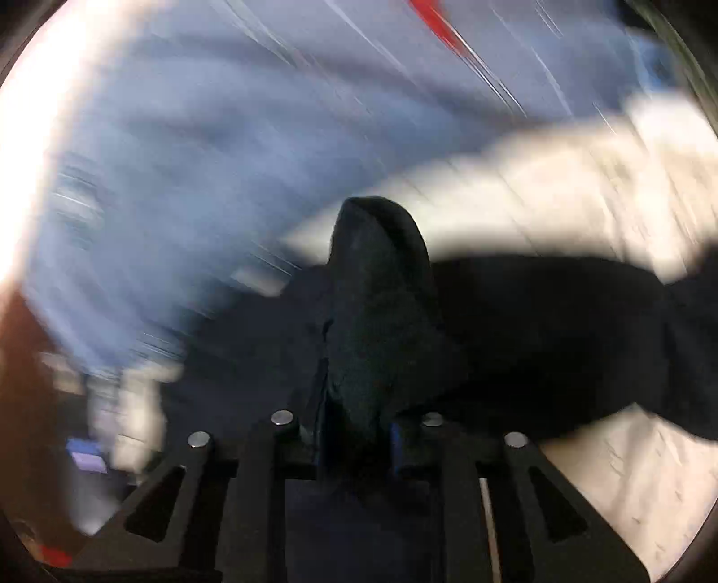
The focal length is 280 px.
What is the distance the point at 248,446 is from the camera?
0.068m

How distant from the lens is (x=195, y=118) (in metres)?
0.232

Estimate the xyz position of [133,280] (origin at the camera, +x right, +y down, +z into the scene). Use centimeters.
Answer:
(-36.6, -2.6, 34.7)

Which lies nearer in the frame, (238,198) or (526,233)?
(526,233)

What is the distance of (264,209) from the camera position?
0.301 metres

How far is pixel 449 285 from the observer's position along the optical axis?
0.665ft

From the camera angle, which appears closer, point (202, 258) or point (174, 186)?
point (174, 186)

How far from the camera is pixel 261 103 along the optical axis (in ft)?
0.755

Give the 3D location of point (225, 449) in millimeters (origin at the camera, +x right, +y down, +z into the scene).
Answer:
(-41, 48, 70)

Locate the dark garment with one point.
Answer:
(381, 291)

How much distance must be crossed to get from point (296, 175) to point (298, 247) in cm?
8.2

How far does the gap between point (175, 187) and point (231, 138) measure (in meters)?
0.103

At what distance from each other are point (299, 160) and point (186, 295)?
0.268 m

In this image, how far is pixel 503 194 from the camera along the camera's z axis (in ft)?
0.672

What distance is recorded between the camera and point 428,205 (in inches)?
9.55

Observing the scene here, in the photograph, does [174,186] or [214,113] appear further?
[174,186]

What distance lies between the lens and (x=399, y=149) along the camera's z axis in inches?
10.36

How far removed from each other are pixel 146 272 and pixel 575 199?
0.536m
